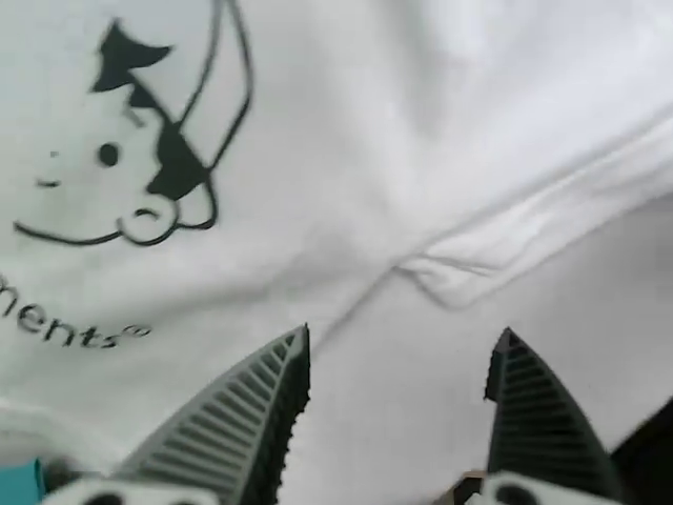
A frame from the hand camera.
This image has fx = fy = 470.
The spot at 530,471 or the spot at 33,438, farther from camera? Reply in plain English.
I think the spot at 33,438.

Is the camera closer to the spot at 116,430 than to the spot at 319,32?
no

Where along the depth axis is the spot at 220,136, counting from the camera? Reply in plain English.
Roughly 0.200 meters.

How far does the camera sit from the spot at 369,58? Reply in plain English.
Around 0.187 meters.

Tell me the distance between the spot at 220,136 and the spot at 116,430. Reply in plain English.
About 0.166 meters.

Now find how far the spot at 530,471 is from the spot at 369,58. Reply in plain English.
Around 0.157 meters, point to point.

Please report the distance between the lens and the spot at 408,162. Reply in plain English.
I'd say 0.199 meters.

